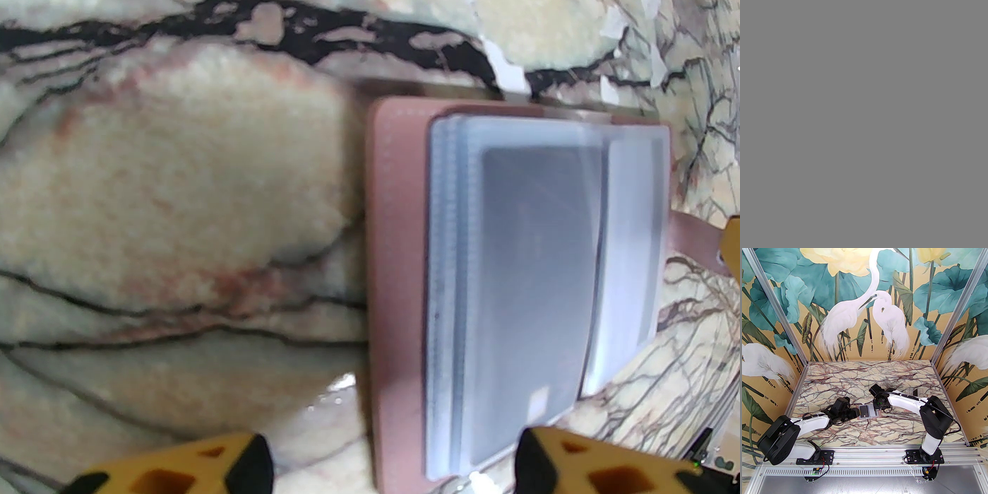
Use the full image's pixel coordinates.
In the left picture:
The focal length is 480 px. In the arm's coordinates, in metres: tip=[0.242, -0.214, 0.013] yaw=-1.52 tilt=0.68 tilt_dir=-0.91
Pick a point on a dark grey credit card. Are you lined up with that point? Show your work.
Dark grey credit card: pixel (531, 293)
Going straight down, the gripper lands at: (326, 403)
Gap right in the picture ≈ 0.055 m
Gap up in the picture ≈ 0.022 m
Picture right, in the arm's axes = (cos(yaw), sin(yaw)) = (cos(-1.52), sin(-1.52)) = (0.051, -0.999)
Picture up, in the arm's axes = (-sin(yaw), cos(yaw)) = (0.999, 0.051)
Move = gap right × picture right + gap up × picture up = 0.055 × (0.051, -0.999) + 0.022 × (0.999, 0.051) = (0.025, -0.054) m
Goal = tip + move = (0.242, -0.214) + (0.025, -0.054) = (0.267, -0.268) m
Length of the move = √(0.025² + (-0.054)²) = 0.060 m
Lined up (within 0.02 m)? 0.060 ≥ 0.02, so no
